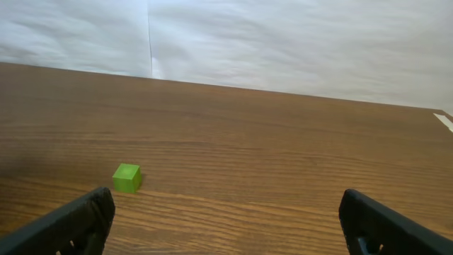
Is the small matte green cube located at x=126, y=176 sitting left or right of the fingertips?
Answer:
left
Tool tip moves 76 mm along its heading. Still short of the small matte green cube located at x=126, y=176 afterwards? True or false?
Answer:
True
